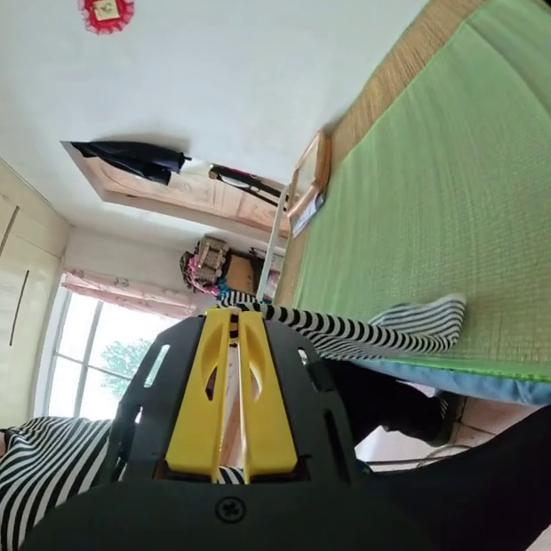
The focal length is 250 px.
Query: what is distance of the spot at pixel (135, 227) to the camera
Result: As far as I can tell, the spot at pixel (135, 227) is 2.77 m from the camera.
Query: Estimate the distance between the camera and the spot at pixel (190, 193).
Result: Seen from the camera, the spot at pixel (190, 193) lies at a depth of 2.15 m.
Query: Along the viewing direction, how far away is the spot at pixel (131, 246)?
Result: In camera coordinates, the spot at pixel (131, 246) has a depth of 3.06 m.
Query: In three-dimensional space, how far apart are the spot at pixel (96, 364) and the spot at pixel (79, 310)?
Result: The distance from the spot at pixel (96, 364) to the spot at pixel (79, 310) is 0.87 m.
